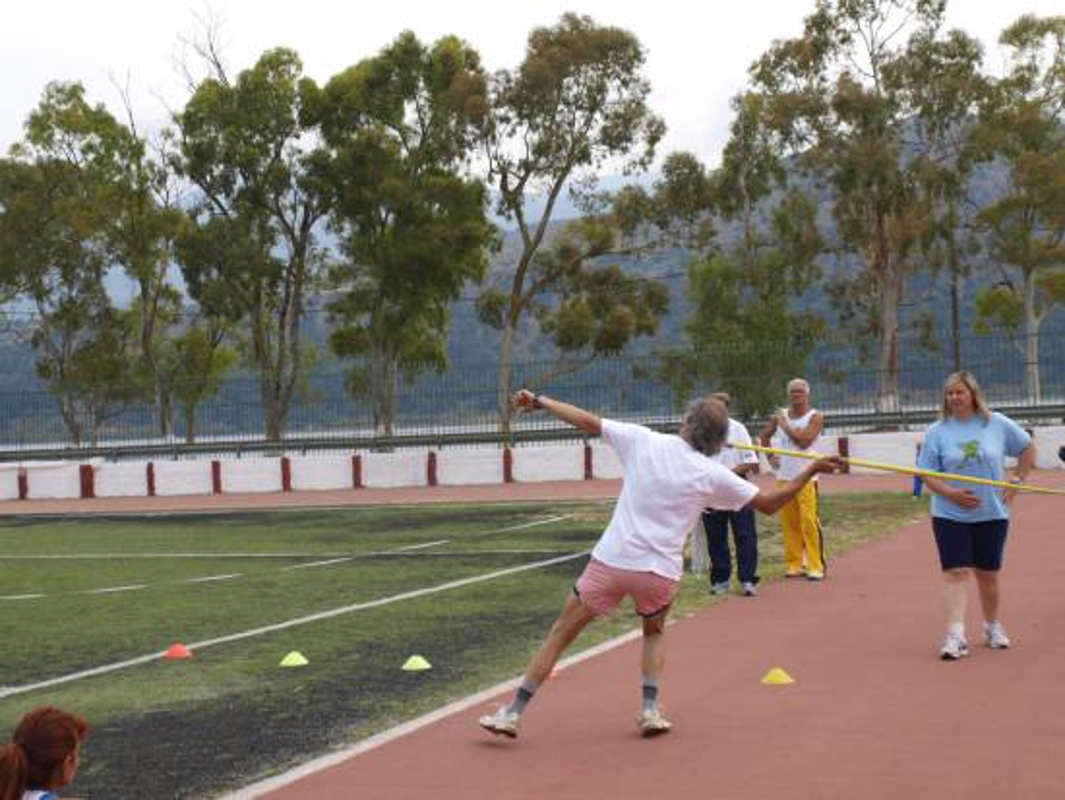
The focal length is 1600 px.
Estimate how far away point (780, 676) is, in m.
9.078
